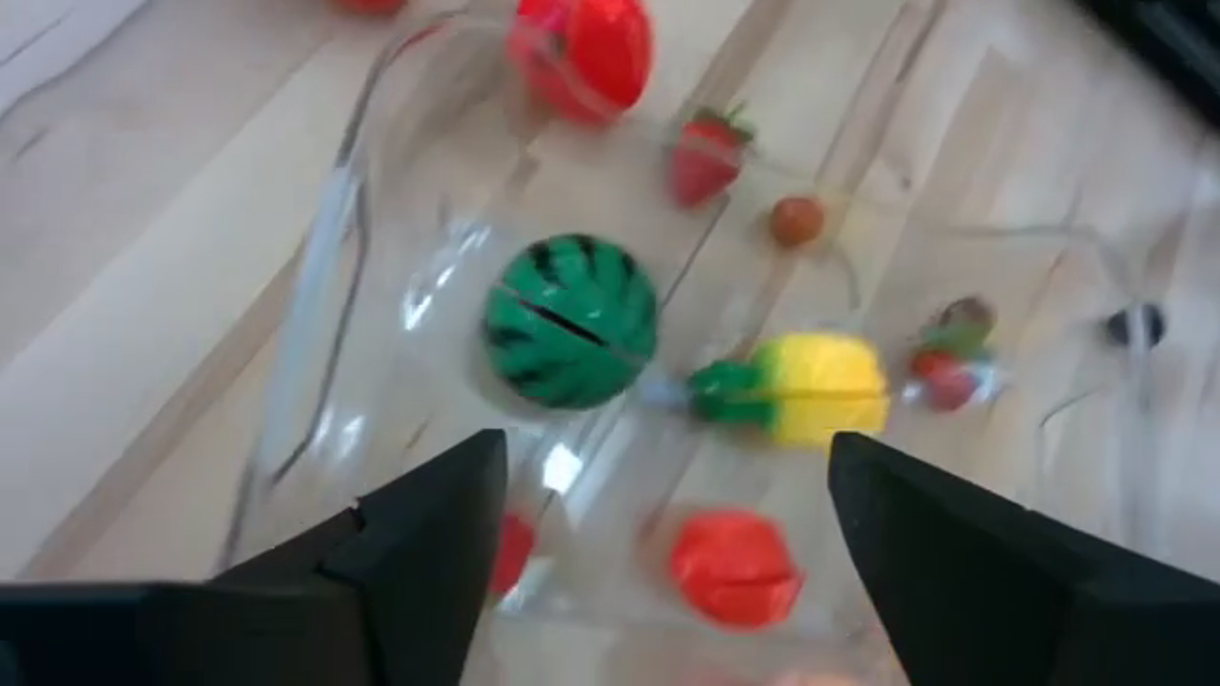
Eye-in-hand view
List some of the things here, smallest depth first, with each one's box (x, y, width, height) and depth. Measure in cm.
- green toy watermelon: [484, 234, 174, 176]; 20.4 cm
- red toy vegetable: [669, 509, 134, 120]; 21.6 cm
- yellow toy pineapple: [686, 333, 202, 117]; 23.7 cm
- red toy vegetable: [509, 0, 143, 124]; 23.8 cm
- clear plastic container: [225, 15, 928, 669]; 25.5 cm
- red toy strawberry: [669, 105, 86, 103]; 26.8 cm
- small orange ball: [768, 196, 57, 52]; 28.5 cm
- red toy strawberry: [909, 351, 71, 61]; 29.4 cm
- small black ball: [1104, 303, 63, 44]; 35.8 cm

